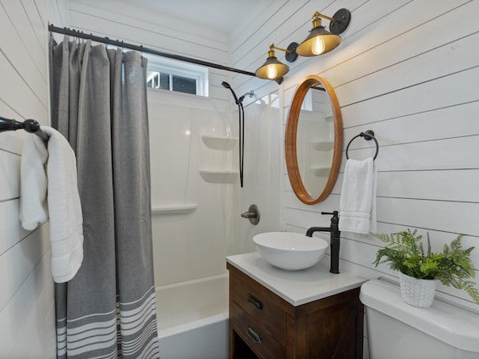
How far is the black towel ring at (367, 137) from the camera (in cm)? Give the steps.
Opposite edges: (345, 148), (379, 148)
True size ≈ 15.7 cm
Size in the image = 379 - 345 = 34 px
Focal length ≈ 230 px
Depth = focal length · true size / size in the image = 230 · 15.7 / 34 = 106.2 cm
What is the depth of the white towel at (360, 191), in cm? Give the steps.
Opposite edges: (358, 160), (357, 233)
True size ≈ 32.7 cm
Size in the image = √((358 - 357)² + (233 - 160)²) = 73 px
Depth = focal length · true size / size in the image = 230 · 32.7 / 73 = 103.0 cm
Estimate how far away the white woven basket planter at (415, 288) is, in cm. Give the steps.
Opposite edges: (400, 287), (436, 287)
True size ≈ 12.1 cm
Size in the image = 436 - 400 = 36 px
Depth = focal length · true size / size in the image = 230 · 12.1 / 36 = 77.3 cm
